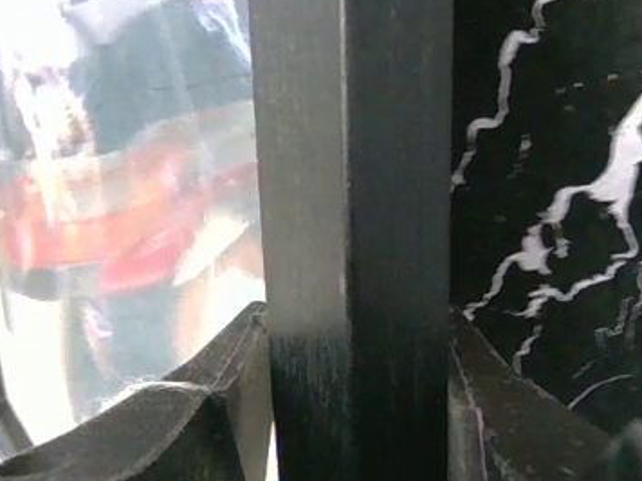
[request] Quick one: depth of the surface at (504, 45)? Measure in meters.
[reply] 0.191
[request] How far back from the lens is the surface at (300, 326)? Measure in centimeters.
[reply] 12.1
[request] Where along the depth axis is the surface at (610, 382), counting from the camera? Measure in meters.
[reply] 0.197
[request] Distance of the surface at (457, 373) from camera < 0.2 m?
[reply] Yes.
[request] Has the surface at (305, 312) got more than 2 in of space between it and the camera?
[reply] Yes.
